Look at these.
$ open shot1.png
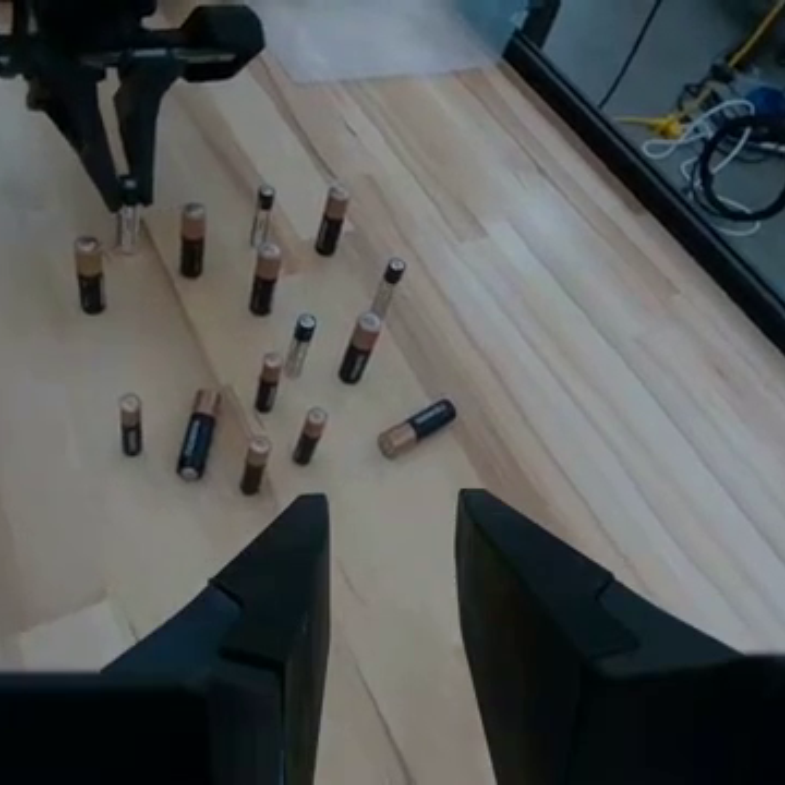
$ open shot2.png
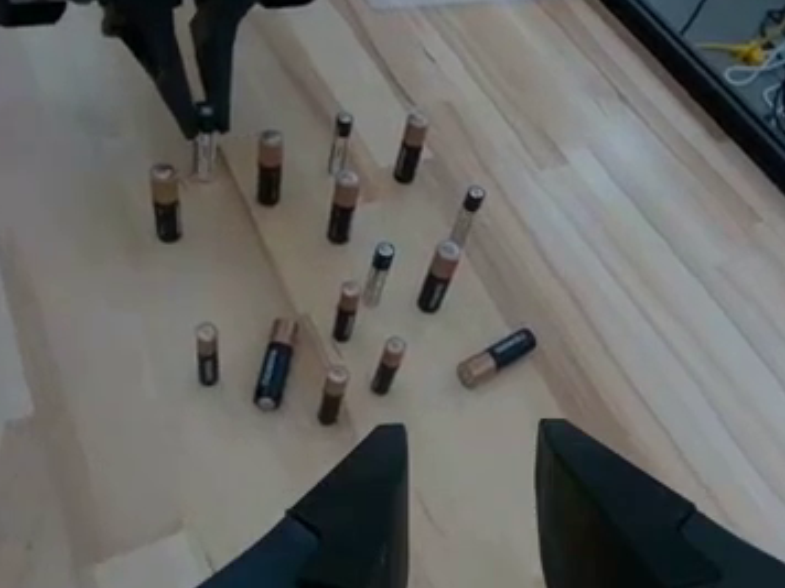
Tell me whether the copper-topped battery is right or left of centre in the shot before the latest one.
left

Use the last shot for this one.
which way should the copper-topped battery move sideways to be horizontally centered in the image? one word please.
right

